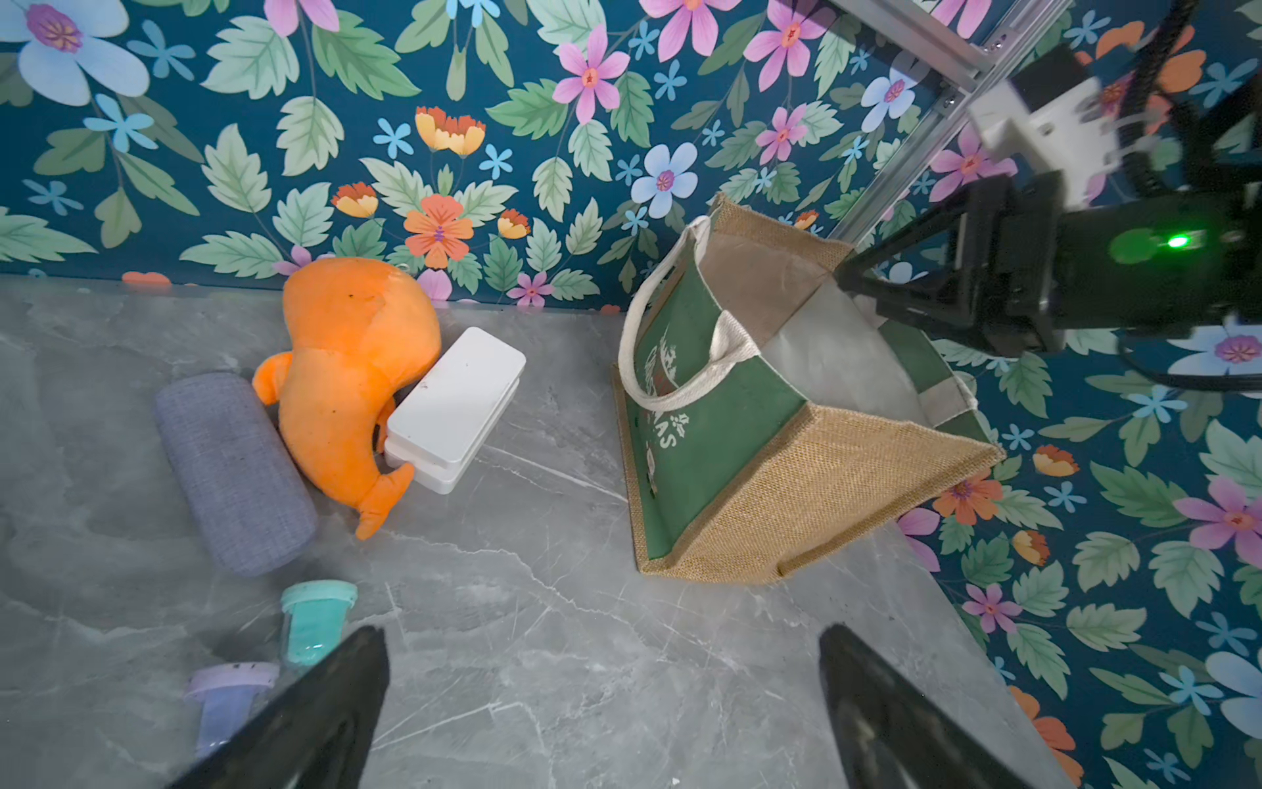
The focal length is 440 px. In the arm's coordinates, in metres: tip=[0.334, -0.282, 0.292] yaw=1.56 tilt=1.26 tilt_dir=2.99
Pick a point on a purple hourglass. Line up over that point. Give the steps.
Purple hourglass: pixel (229, 697)
Where the gripper would land: (440, 777)
Offset right in the picture ≈ -0.126 m
Offset up in the picture ≈ 0.028 m
Picture right, in the arm's axes = (cos(yaw), sin(yaw)) = (cos(1.56), sin(1.56)) = (0.011, 1.000)
Picture up, in the arm's axes = (-sin(yaw), cos(yaw)) = (-1.000, 0.011)
Move = offset right × picture right + offset up × picture up = -0.126 × (0.011, 1.000) + 0.028 × (-1.000, 0.011) = (-0.029, -0.126) m
Goal = tip + move = (0.334, -0.282) + (-0.029, -0.126) = (0.305, -0.408) m
Length of the move = √((-0.029)² + (-0.126)²) = 0.129 m
Lined up already (within 0.02 m)? 0.129 ≥ 0.02, so no
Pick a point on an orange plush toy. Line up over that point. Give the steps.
Orange plush toy: pixel (355, 369)
Where the gripper would land: (440, 777)
Offset right in the picture ≈ -0.130 m
Offset up in the picture ≈ 0.227 m
Picture right, in the arm's axes = (cos(yaw), sin(yaw)) = (cos(1.56), sin(1.56)) = (0.011, 1.000)
Picture up, in the arm's axes = (-sin(yaw), cos(yaw)) = (-1.000, 0.011)
Move = offset right × picture right + offset up × picture up = -0.130 × (0.011, 1.000) + 0.227 × (-1.000, 0.011) = (-0.228, -0.128) m
Goal = tip + move = (0.334, -0.282) + (-0.228, -0.128) = (0.106, -0.410) m
Length of the move = √((-0.228)² + (-0.128)²) = 0.261 m
Lined up already (within 0.02 m)? 0.261 ≥ 0.02, so no
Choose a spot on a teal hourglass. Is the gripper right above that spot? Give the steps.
Teal hourglass: pixel (316, 619)
Where the gripper would land: (440, 777)
Offset right in the picture ≈ -0.098 m
Offset up in the picture ≈ 0.070 m
Picture right, in the arm's axes = (cos(yaw), sin(yaw)) = (cos(1.56), sin(1.56)) = (0.011, 1.000)
Picture up, in the arm's axes = (-sin(yaw), cos(yaw)) = (-1.000, 0.011)
Move = offset right × picture right + offset up × picture up = -0.098 × (0.011, 1.000) + 0.070 × (-1.000, 0.011) = (-0.071, -0.097) m
Goal = tip + move = (0.334, -0.282) + (-0.071, -0.097) = (0.263, -0.379) m
Length of the move = √((-0.071)² + (-0.097)²) = 0.120 m
Lined up (within 0.02 m)? 0.120 ≥ 0.02, so no
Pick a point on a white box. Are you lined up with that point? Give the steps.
White box: pixel (454, 403)
Where the gripper would land: (440, 777)
Offset right in the picture ≈ -0.053 m (as if seen from straight overhead; perspective puts the point's pixel right of the landing spot)
Offset up in the picture ≈ 0.229 m
Picture right, in the arm's axes = (cos(yaw), sin(yaw)) = (cos(1.56), sin(1.56)) = (0.011, 1.000)
Picture up, in the arm's axes = (-sin(yaw), cos(yaw)) = (-1.000, 0.011)
Move = offset right × picture right + offset up × picture up = -0.053 × (0.011, 1.000) + 0.229 × (-1.000, 0.011) = (-0.230, -0.050) m
Goal = tip + move = (0.334, -0.282) + (-0.230, -0.050) = (0.104, -0.332) m
Length of the move = √((-0.230)² + (-0.050)²) = 0.235 m
Lined up (within 0.02 m)? 0.235 ≥ 0.02, so no
